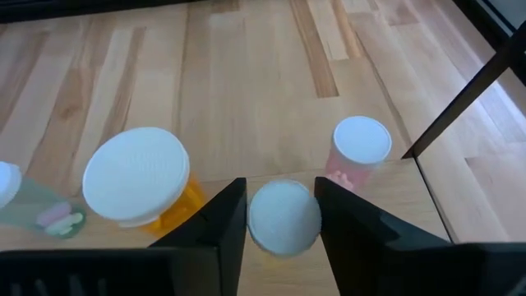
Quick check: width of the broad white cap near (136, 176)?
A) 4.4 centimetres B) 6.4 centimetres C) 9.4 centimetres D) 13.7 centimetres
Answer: A
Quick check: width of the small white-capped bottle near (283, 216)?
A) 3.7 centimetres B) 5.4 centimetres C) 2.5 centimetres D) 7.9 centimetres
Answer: C
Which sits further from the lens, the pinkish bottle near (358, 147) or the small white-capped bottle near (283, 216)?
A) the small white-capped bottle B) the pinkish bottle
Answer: B
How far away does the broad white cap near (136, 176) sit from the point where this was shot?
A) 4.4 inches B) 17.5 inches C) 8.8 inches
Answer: A
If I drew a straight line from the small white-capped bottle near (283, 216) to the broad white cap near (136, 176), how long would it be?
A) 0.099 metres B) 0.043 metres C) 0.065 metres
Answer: C
